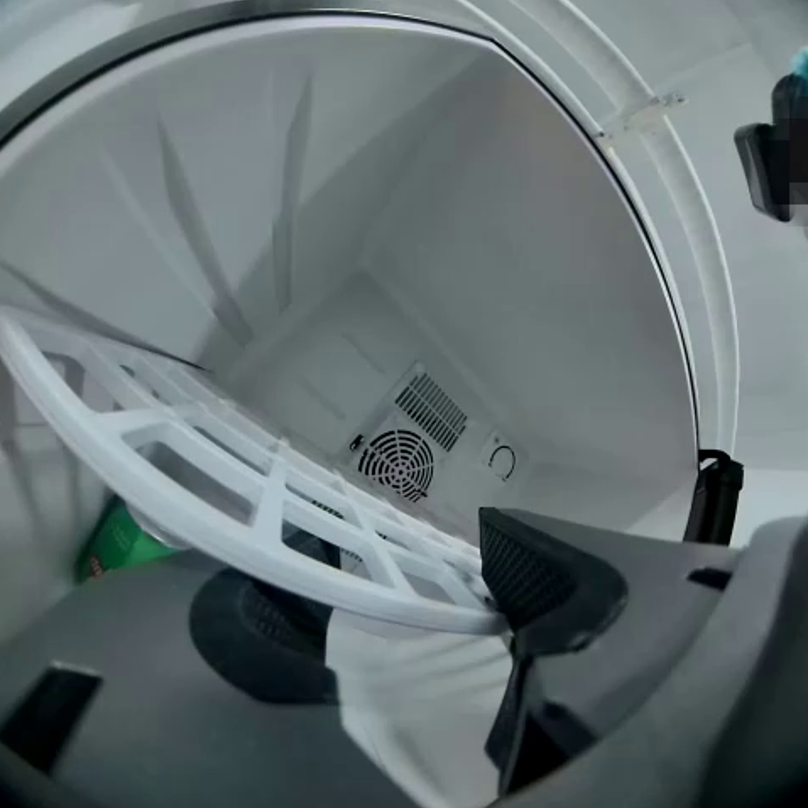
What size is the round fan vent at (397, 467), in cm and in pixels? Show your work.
Actual size: about 5.9 cm
Endpoints: (387, 486), (417, 433)
Apparent size = sqrt((417 - 387)^2 + (486 - 433)^2) = 61 px
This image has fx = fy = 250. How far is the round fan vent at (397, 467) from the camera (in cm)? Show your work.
Distance = focal length * actual size / apparent size = 250 * 5.9 / 61 = 24.2 cm
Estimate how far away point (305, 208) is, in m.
0.094
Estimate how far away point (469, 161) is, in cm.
11.2
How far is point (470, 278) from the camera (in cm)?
18.2
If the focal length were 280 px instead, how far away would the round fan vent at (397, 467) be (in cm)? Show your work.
Distance = focal length * actual size / apparent size = 280 * 5.9 / 61 = 27.1 cm
